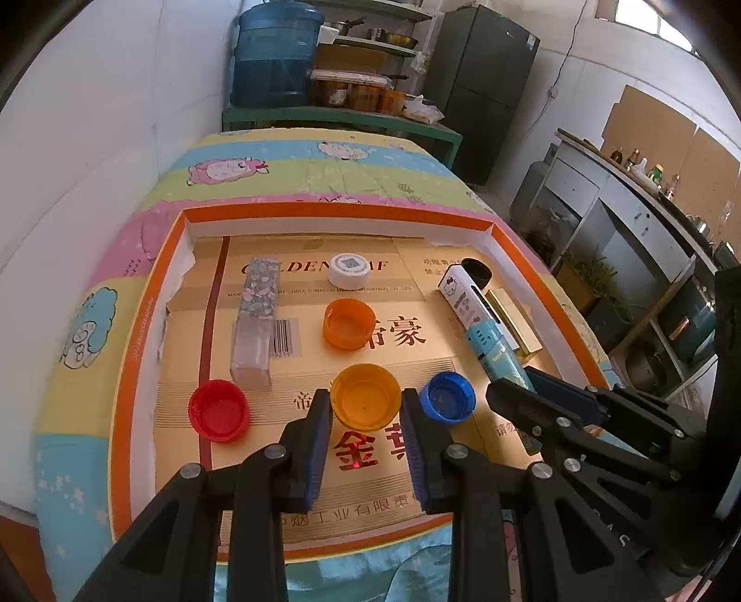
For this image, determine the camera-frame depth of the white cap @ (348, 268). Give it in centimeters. 19.4
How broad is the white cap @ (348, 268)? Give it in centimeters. 2.8
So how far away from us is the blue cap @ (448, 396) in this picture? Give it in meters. 0.155
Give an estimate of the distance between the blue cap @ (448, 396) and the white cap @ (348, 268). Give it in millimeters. 107
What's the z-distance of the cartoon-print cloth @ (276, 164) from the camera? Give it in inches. 13.5
